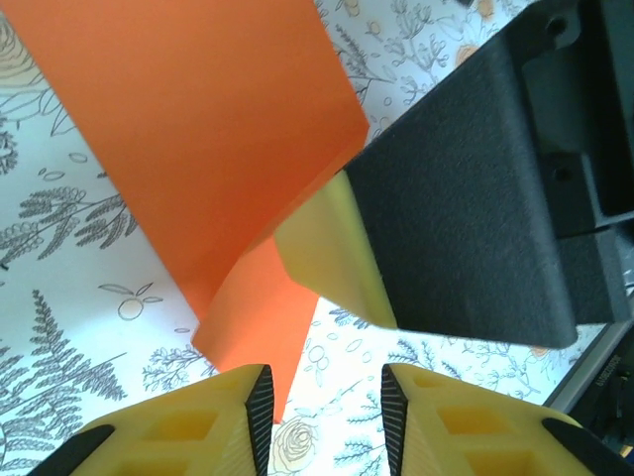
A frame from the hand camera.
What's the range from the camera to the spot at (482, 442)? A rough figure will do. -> The camera is 0.06 meters from the spot at (482, 442).
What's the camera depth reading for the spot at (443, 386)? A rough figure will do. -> Somewhere near 0.08 meters.
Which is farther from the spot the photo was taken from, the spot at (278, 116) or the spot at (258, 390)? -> My answer is the spot at (278, 116).
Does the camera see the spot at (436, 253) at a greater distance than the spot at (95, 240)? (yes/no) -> No.
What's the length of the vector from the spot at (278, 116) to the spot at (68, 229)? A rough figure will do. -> Approximately 0.10 meters.
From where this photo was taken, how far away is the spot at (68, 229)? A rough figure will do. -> The spot at (68, 229) sits about 0.14 meters away.
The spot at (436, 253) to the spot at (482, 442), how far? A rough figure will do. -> Around 0.03 meters.
